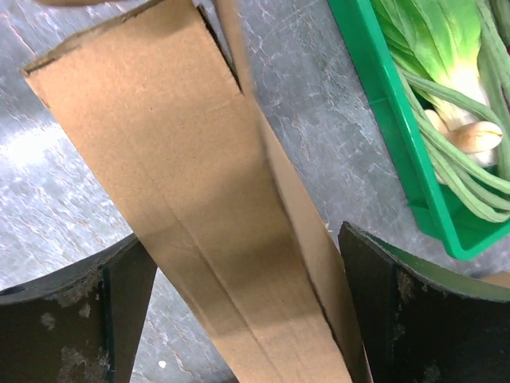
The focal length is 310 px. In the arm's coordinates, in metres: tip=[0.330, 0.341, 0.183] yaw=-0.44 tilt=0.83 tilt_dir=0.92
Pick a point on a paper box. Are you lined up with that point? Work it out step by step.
Paper box: at (181, 147)
Going straight down, the gripper lands at: (248, 230)
Error right in the picture ≈ -0.031 m
Error up in the picture ≈ 0.036 m
Picture right, in the arm's axes = (cos(yaw), sin(yaw)) = (cos(-0.44), sin(-0.44)) = (0.905, -0.426)
Picture up, in the arm's axes = (-sin(yaw), cos(yaw)) = (0.426, 0.905)
Move = error right × picture right + error up × picture up = -0.031 × (0.905, -0.426) + 0.036 × (0.426, 0.905) = (-0.013, 0.046) m
Target = tip + move = (0.330, 0.341) + (-0.013, 0.046) = (0.317, 0.387) m
Length of the move = √((-0.013)² + 0.046²) = 0.048 m
Lined up (within 0.02 m)? 0.048 ≥ 0.02, so no
